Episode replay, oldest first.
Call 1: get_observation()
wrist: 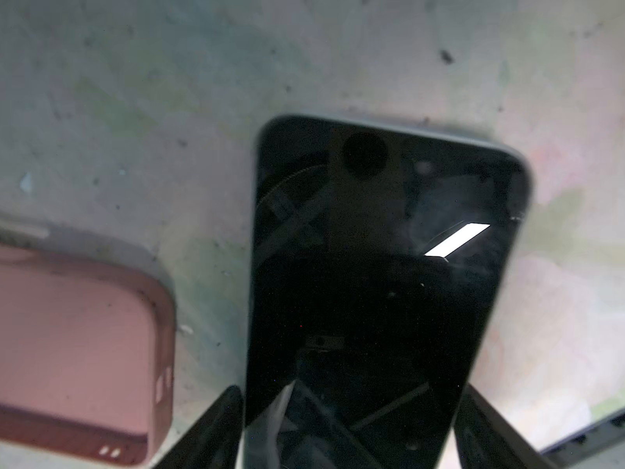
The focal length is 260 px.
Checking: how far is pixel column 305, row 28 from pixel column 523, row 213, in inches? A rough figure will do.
3 in.

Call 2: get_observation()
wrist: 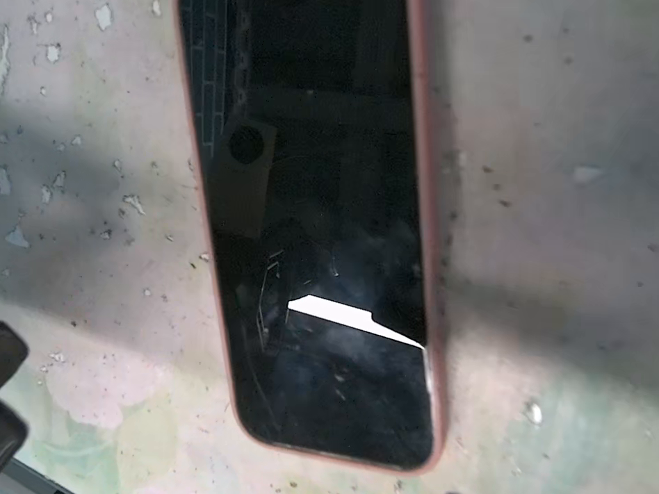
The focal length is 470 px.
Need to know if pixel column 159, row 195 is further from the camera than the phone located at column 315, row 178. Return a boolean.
True

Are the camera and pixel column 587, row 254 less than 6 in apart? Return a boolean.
True

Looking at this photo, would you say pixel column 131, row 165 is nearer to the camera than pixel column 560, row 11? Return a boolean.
False

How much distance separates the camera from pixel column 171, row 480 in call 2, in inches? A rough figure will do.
8 in.

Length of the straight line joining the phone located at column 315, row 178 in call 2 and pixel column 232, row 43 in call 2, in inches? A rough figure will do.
2 in.

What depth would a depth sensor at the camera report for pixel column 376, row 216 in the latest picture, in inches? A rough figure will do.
5 in.

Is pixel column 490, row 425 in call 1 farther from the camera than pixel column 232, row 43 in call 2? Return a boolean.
False

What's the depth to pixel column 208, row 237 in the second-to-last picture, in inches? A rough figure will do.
3 in.

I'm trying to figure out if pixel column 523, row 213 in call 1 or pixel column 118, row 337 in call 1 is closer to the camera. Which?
Pixel column 523, row 213 in call 1.

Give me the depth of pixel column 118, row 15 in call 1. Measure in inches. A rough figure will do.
3 in.

